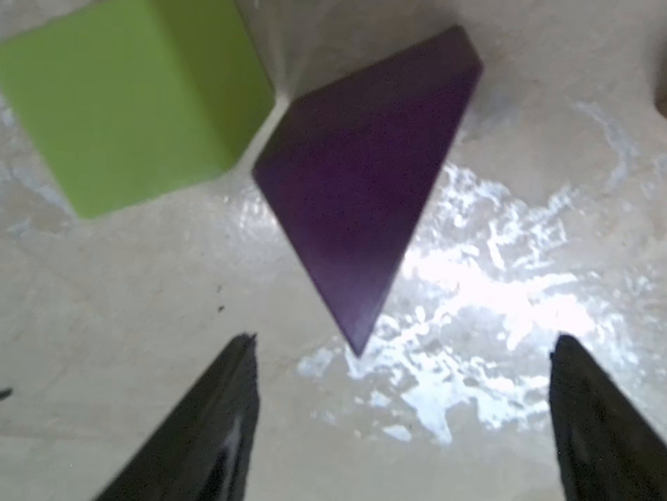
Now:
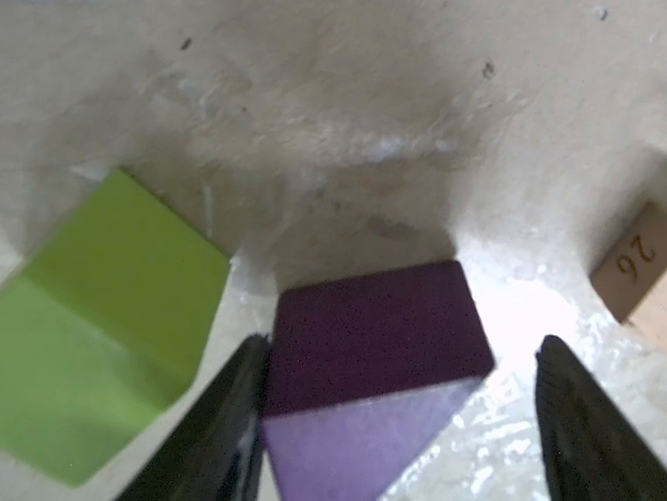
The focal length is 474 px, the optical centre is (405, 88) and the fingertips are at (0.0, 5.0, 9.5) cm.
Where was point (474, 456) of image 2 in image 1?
[512, 305]
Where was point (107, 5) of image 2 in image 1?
out of view
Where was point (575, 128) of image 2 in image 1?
out of view
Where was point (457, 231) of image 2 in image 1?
[511, 31]
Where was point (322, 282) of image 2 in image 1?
[365, 72]
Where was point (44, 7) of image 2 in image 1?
out of view
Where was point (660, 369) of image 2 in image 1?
out of view
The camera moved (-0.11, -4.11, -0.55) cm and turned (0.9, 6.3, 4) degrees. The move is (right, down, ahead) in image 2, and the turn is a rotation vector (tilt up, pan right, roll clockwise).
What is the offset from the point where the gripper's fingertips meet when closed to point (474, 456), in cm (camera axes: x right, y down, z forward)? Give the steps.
Match in image 1: (512, 305)
Lens distortion: small
Without the rotation = (512, 305) rotated by (-0.9, -6.3, -4) degrees = (474, 303)
Parallax in y = 303 - 456 = -153 px
Pixels from centre = 303 - 88 = 215 px
Depth = (focal length * move down - pixels from centre * move ahead) / parallax = (474 * (-4.11) - 215 * (-0.55)) / (-153) = (-1948.14 - (-118.25)) / (-153) = -1829.89 / (-153) = 12.0 cm
Right of the camera ~ 1.8 cm
Down from the camera ~ 8.8 cm
From the fingertips = (right, down, depth) - fingertips = (1.8, 8.8, 12.0) - (0.0, 5.0, 9.5) = (1.8, 3.8, 2.5) cm
Between the fingers? no
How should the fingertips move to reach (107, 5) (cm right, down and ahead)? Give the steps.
Match in image 1: out of view, so can't triangulate
Depth by eye ~ 8.4 cm
Right of the camera = (x - centre x) * depth / focal length = (107 - 405) * 8.4 / 474 = -5.3 cm
Down from the camera = (y - centre y) * depth / focal length = (5 - 88) * 8.4 / 474 = -1.5 cm
From the fingertips = (right, down, depth) - fingertips = (-5.3, -1.5, 8.4) - (0.0, 5.0, 9.5) = (-5.3, -6.5, -1.1) cm
Between the fingers? no
